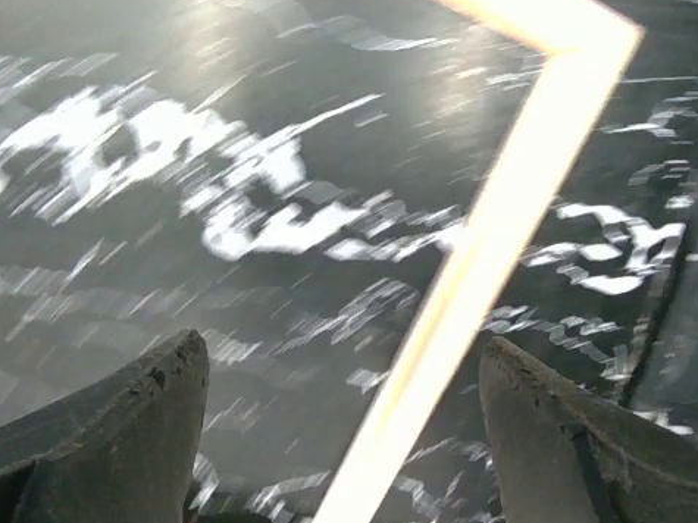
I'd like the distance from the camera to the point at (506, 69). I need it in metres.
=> 0.269
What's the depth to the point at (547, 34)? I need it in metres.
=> 0.264
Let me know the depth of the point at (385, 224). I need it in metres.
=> 0.288
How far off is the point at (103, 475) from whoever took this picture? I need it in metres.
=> 0.087
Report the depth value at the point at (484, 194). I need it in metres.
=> 0.287
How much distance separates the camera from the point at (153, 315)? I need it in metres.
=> 0.294
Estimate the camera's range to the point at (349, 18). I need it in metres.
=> 0.257
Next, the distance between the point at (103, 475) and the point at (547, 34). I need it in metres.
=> 0.245
